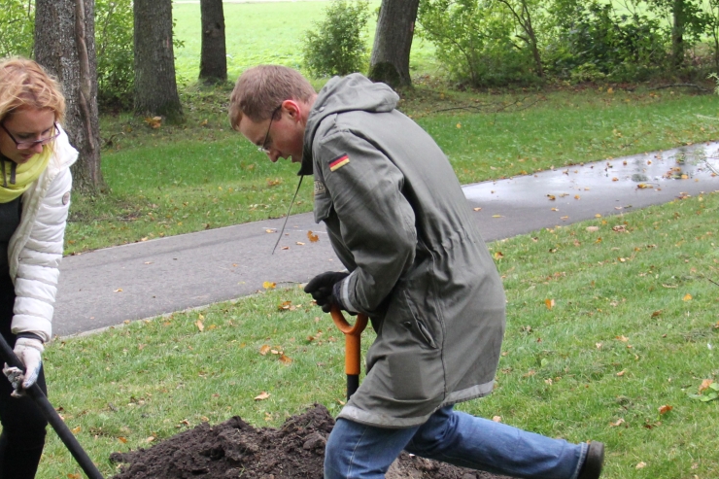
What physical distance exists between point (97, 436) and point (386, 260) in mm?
3052

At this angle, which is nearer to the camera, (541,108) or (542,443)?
(542,443)

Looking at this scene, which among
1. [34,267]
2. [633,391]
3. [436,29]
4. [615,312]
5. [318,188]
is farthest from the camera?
[436,29]

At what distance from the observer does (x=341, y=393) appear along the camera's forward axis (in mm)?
6498

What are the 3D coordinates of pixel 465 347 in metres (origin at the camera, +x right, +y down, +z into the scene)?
(0.34, 0.35, 3.75)

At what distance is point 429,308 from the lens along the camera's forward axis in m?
3.68

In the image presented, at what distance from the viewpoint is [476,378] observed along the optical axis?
12.5ft

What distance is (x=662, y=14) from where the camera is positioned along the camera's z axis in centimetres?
2458

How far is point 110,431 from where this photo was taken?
20.0 feet

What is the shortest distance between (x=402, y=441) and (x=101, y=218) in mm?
9400

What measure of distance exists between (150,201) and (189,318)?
5288 millimetres

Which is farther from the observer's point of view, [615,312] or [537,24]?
[537,24]

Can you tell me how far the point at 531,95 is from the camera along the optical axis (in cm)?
2344

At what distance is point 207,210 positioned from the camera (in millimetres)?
13210

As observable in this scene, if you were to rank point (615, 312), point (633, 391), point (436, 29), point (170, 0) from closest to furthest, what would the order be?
1. point (633, 391)
2. point (615, 312)
3. point (170, 0)
4. point (436, 29)

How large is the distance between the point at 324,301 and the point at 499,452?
867mm

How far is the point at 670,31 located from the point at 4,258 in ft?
72.5

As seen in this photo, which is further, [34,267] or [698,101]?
[698,101]

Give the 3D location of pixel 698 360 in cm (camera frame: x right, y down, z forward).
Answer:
(189, 68, 646)

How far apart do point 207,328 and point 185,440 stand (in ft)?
8.91

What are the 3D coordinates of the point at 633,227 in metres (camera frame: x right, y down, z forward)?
(2.53, -0.10, 10.74)

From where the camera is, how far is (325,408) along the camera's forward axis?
19.4ft

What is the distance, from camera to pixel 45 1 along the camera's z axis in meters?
12.5
